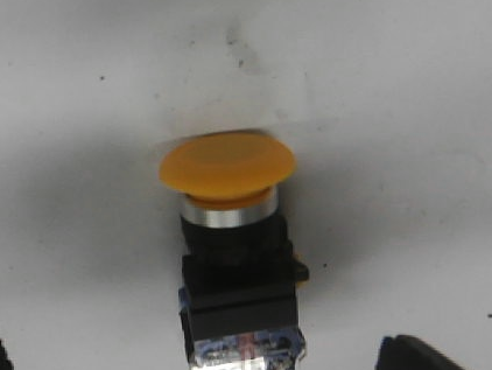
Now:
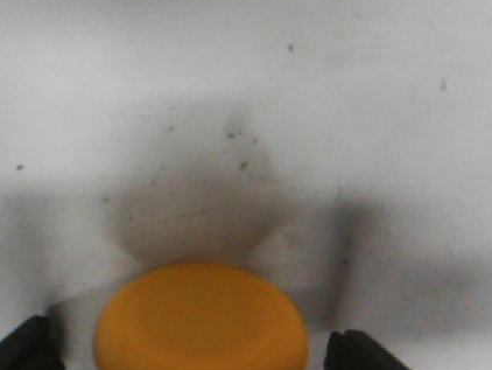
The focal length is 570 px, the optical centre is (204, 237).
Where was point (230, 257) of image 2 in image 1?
[241, 131]
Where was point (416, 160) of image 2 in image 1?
[352, 48]
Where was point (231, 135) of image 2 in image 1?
[230, 43]
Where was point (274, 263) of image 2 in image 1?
[271, 133]
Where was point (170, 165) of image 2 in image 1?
[195, 68]
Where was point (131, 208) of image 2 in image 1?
[173, 101]
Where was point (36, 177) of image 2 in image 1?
[113, 85]
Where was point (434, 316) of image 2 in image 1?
[389, 166]
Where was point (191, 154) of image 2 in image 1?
[207, 59]
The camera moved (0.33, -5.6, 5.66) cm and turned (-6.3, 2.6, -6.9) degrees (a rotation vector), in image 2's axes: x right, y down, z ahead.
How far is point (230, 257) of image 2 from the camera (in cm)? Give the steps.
Same point in image 1: (241, 131)
Lens distortion: small
Corrected for the turn = (241, 131) rotated by (6.3, -2.6, 6.9) degrees = (232, 69)
Parallax in y = 69 − 257 = -188 px
Pixels from centre = 69 − 237 = -168 px
Depth = (focal length × move down − pixels from centre × move ahead) / parallax = (570 × (-5.6) − (-168) × 5.66) / (-188) = (-3192 − (-950.88)) / (-188) = -2241.12 / (-188) = 11.9 cm
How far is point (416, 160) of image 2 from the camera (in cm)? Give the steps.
Same point in image 1: (352, 48)
Lens distortion: small
Corrected for the turn = (352, 48) rotated by (6.3, -2.6, 6.9) degrees = (356, -3)
Parallax in y = -3 − 160 = -163 px
Pixels from centre = -3 − 237 = -240 px
Depth = (focal length × move down − pixels from centre × move ahead) / parallax = (570 × (-5.6) − (-240) × 5.66) / (-163) = (-3192 − (-1358.4)) / (-163) = -1833.6 / (-163) = 11.2 cm
